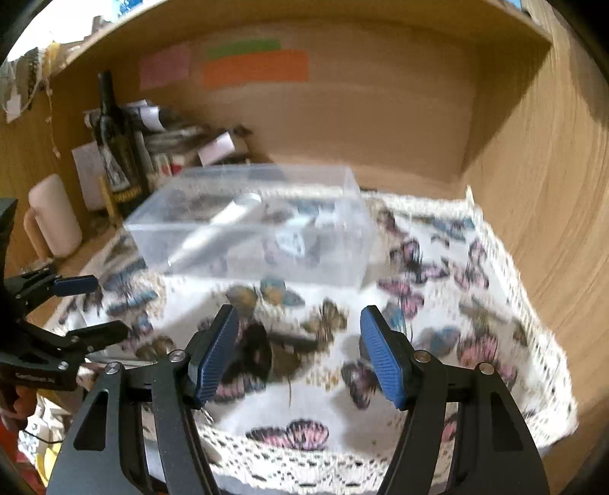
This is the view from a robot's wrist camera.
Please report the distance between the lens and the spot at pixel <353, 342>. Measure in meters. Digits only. 0.191
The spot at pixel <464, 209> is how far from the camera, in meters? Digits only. 0.330
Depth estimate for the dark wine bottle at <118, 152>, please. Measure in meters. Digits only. 0.273
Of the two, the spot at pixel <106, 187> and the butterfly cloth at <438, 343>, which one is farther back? spot at pixel <106, 187>
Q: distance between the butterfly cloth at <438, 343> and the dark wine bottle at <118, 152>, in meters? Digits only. 0.489
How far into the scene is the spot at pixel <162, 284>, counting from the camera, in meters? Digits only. 0.237
